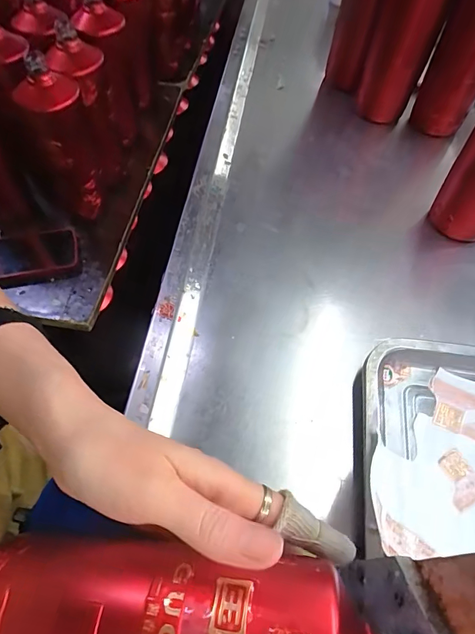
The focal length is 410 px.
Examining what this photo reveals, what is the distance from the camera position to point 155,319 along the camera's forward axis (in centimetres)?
40.2

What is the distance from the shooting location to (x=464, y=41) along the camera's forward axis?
0.591 m

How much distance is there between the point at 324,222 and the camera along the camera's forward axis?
50.8 centimetres

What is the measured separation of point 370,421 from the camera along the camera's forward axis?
0.338m

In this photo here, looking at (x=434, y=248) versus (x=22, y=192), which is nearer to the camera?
(x=434, y=248)

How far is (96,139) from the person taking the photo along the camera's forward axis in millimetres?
661

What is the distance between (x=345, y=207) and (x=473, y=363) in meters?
0.244

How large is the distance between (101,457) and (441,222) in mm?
500

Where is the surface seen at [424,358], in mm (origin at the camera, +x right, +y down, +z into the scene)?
(176, 42, 383)

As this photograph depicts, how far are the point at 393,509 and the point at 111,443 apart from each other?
0.240m

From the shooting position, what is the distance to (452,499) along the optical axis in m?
0.321

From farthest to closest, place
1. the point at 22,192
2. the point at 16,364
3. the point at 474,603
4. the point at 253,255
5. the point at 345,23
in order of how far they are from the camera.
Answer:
the point at 345,23 > the point at 22,192 > the point at 253,255 > the point at 16,364 > the point at 474,603

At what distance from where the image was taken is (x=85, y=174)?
0.599 metres

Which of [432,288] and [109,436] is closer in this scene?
[109,436]

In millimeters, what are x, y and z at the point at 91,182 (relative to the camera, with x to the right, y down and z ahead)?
(-209, -186, 605)

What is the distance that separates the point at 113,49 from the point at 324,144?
0.375m

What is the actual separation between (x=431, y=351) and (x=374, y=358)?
0.056 meters

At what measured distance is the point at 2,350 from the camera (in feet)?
0.794

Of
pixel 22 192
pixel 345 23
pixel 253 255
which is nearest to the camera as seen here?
pixel 253 255

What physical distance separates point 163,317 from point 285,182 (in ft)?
0.879

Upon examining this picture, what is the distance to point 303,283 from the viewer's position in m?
0.442

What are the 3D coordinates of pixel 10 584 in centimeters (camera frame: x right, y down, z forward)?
(-11.0, 13.0, 17.7)

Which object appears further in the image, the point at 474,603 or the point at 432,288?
the point at 432,288
